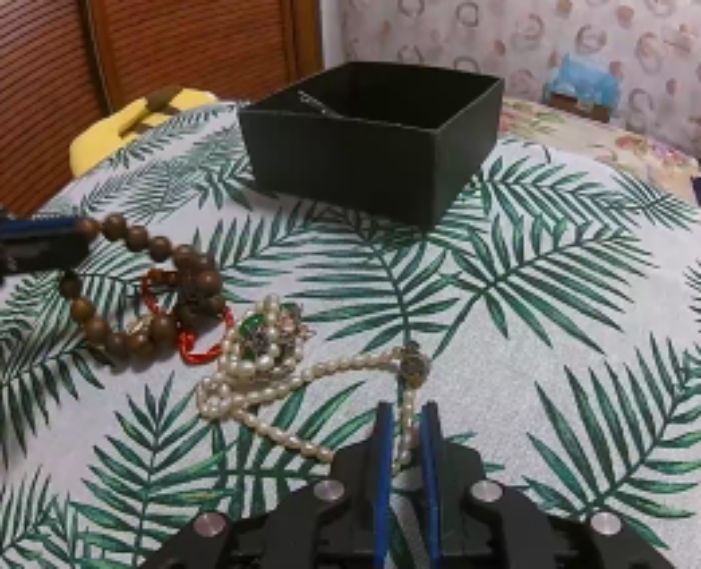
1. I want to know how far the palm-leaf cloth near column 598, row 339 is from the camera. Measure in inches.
5
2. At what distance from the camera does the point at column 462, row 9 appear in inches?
62
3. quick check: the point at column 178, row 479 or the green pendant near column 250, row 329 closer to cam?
point at column 178, row 479
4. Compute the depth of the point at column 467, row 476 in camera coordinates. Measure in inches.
3
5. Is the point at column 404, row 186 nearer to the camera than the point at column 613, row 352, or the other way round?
point at column 613, row 352
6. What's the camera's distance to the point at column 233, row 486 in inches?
5
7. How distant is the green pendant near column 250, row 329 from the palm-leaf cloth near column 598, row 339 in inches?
6
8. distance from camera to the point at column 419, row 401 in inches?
5
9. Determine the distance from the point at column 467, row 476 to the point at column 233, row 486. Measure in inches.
3
